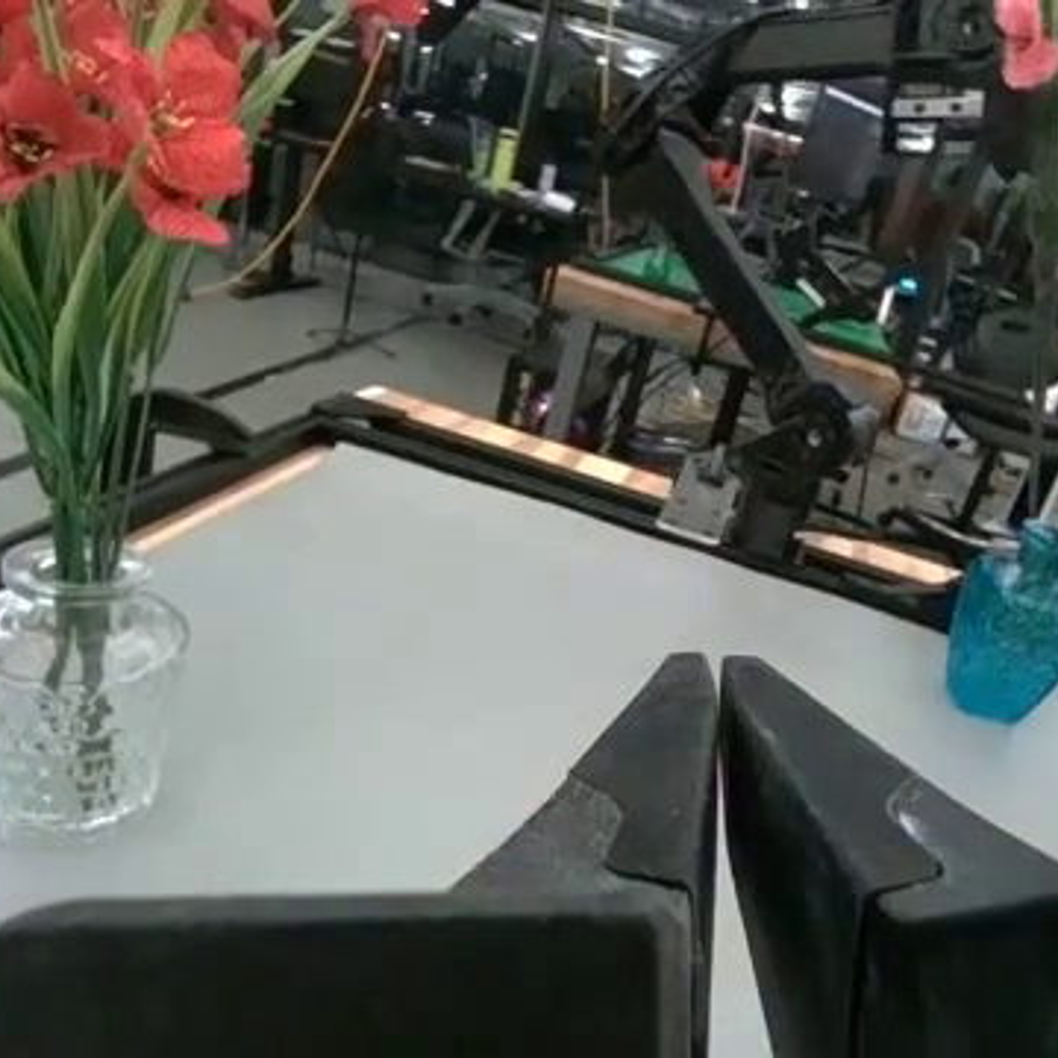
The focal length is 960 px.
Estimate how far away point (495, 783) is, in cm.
43.2
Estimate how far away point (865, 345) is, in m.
2.20
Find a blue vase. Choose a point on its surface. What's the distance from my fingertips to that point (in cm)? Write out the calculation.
Where the fingertips would meet: at (715, 705), depth: about 11.0 cm
Blue vase: at (1018, 624), depth: about 59.5 cm
Forward = object depth - fingertip depth = 59.5 - 11.0 = 48.5 cm
Right of the fingertips: about 23.5 cm
Down from the fingertips: about 3.5 cm
Total distance = sqrt(forward^2 + right^2 + down^2) = sqrt(48.5^2 + 23.5^2 + 3.5^2) = 54.0 cm
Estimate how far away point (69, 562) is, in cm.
31.2
